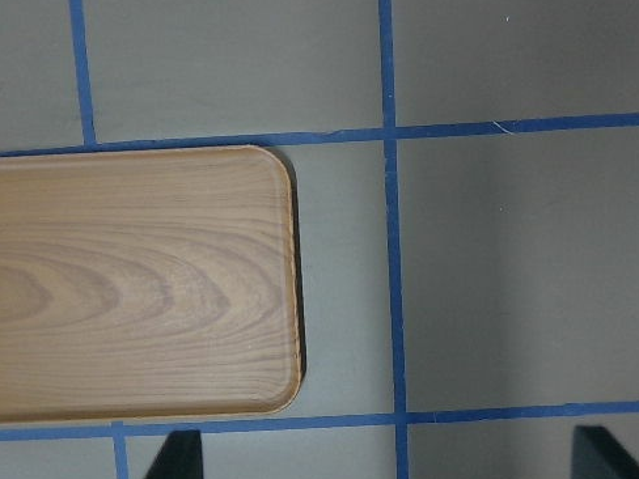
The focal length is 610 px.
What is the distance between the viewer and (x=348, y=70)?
484 millimetres

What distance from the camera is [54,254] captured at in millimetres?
514

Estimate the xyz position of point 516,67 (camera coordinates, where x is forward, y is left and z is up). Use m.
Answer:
(0.478, -0.157, 0.138)

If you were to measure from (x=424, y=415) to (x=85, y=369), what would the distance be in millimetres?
293

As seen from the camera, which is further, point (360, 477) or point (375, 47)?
point (360, 477)

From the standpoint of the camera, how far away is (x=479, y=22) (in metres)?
0.475

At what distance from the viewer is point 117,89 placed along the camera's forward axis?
494mm

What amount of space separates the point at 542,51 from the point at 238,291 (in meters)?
0.314

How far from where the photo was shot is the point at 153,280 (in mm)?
513

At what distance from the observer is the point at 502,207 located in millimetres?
494

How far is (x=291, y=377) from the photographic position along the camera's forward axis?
0.519 m

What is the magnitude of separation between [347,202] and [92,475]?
1.076 ft

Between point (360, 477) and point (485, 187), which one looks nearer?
point (485, 187)

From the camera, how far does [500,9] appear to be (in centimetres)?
47.3

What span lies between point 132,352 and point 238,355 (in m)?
0.090

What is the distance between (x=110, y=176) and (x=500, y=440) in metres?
0.398

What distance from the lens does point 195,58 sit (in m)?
0.488

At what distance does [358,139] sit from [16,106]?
11.01 inches

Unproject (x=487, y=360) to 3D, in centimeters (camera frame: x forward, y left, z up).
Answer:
(51.3, -14.2, -10.3)

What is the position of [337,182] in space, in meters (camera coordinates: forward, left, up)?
(0.497, -0.015, 0.047)
